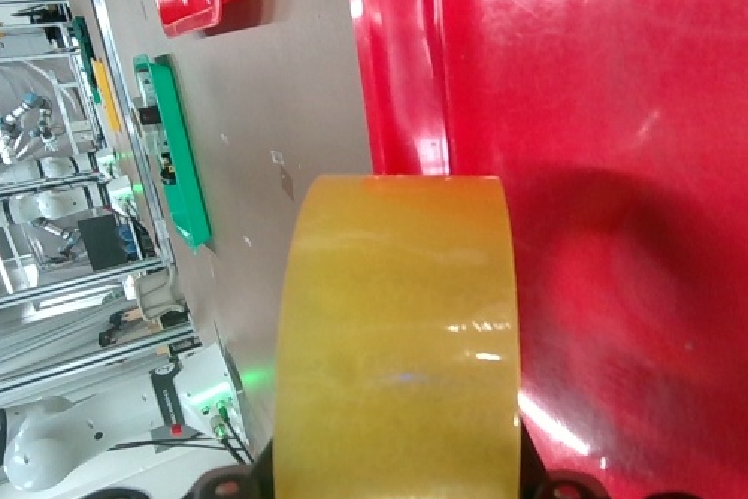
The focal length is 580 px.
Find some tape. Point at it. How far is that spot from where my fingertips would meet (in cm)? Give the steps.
Where the fingertips would meet: at (410, 439), depth ≈ 16.4 cm
Tape: at (400, 347), depth ≈ 10.9 cm
Ahead = object depth − fingertip depth = 10.9 − 16.4 = -5.5 cm
Right of the fingertips ≈ 0.2 cm
Down from the fingertips ≈ -3.8 cm
Total distance = √(ahead² + right² + down²) = √((-5.5)² + 0.2² + (-3.8)²) = 6.7 cm
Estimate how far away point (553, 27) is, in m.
0.185
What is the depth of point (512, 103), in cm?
21.3
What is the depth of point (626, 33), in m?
0.162
